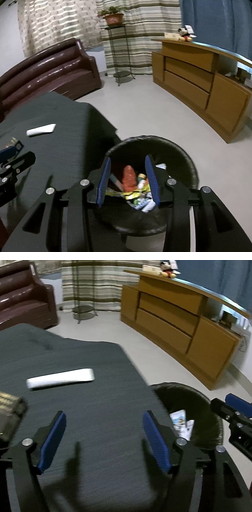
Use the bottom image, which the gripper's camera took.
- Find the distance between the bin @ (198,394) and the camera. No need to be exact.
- 14 in
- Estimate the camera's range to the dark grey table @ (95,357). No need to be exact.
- 9 in
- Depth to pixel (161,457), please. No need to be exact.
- 3 in
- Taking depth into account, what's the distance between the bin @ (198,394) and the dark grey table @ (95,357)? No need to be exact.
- 11 in
